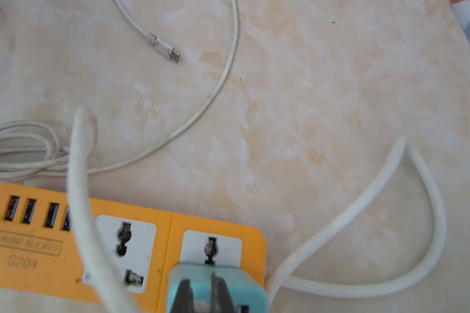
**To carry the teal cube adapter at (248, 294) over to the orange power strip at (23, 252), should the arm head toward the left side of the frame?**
yes

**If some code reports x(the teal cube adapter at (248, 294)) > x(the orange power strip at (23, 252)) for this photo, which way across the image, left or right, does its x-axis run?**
right

